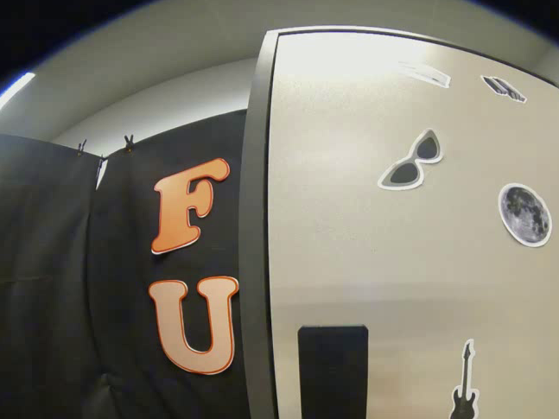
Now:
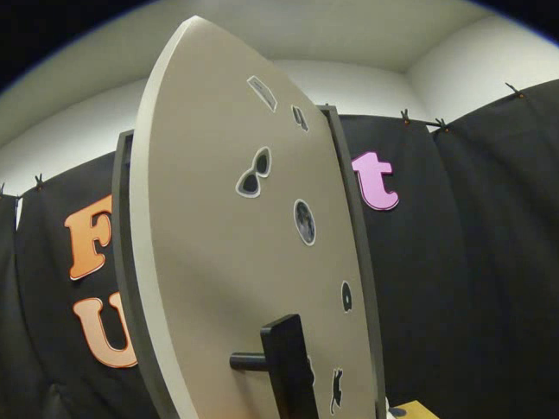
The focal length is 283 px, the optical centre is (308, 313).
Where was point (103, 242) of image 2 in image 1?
[201, 212]
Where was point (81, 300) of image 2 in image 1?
[161, 280]
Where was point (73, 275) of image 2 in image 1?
[156, 248]
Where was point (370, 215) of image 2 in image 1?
hidden
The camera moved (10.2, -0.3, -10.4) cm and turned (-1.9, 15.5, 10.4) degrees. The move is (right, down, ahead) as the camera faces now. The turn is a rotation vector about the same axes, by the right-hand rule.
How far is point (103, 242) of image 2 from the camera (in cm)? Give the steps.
Match in image 1: (201, 212)
Lens distortion: too large to triangulate
Depth ≈ 70.8 cm
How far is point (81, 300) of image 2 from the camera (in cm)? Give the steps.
Match in image 1: (161, 280)
Lens distortion: too large to triangulate
Depth ≈ 72.3 cm
